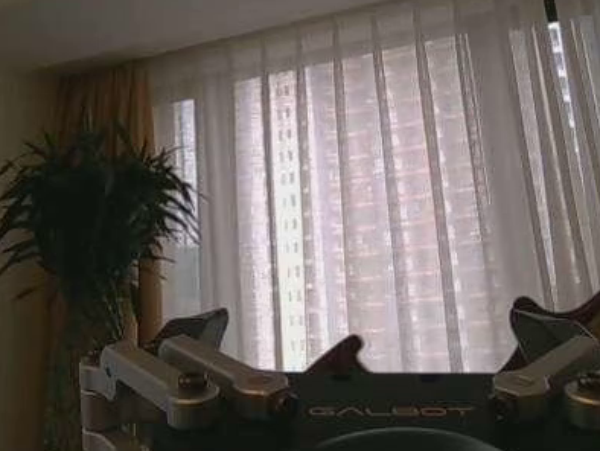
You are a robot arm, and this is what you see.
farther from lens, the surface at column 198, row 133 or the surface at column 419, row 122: The surface at column 198, row 133
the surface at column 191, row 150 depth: 2.95 m
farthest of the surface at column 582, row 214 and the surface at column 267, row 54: The surface at column 267, row 54
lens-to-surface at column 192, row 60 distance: 2.99 m
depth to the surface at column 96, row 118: 3.00 m
